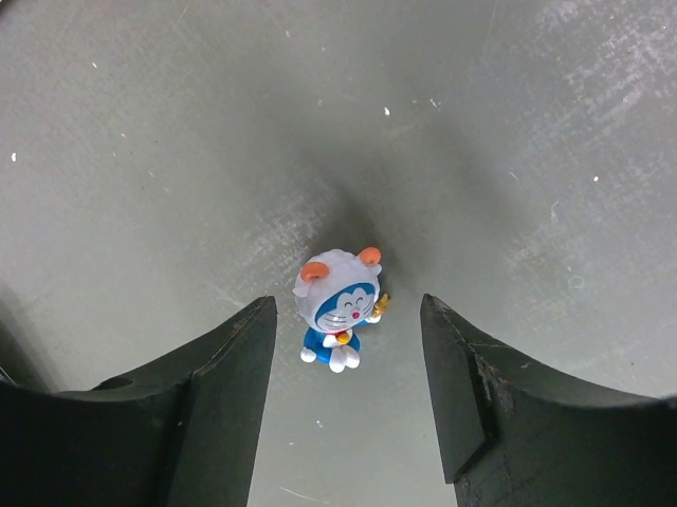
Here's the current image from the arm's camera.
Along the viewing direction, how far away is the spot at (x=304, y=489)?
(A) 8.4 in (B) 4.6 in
(A) 8.4 in

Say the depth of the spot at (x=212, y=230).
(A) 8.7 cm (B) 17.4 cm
(B) 17.4 cm

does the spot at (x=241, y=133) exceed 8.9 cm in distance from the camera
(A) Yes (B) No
(A) Yes

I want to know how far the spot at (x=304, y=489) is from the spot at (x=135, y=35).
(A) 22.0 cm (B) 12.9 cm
(A) 22.0 cm

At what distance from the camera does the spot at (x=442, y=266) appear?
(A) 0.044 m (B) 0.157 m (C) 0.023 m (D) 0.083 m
(B) 0.157 m

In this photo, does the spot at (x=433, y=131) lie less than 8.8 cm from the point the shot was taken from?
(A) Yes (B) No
(B) No

